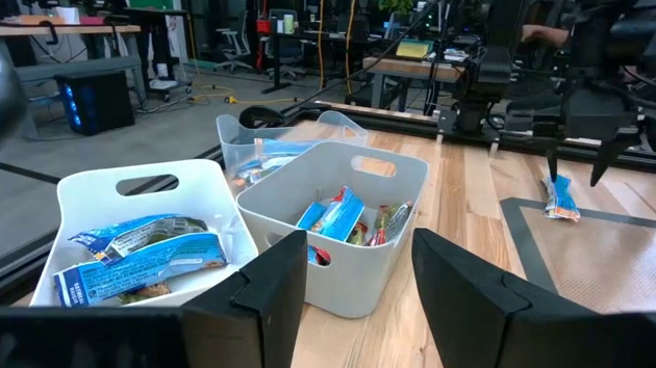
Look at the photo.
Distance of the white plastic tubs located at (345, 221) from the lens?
About 352 millimeters.
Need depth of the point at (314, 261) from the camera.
About 271 millimeters.
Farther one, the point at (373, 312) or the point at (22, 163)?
The point at (22, 163).
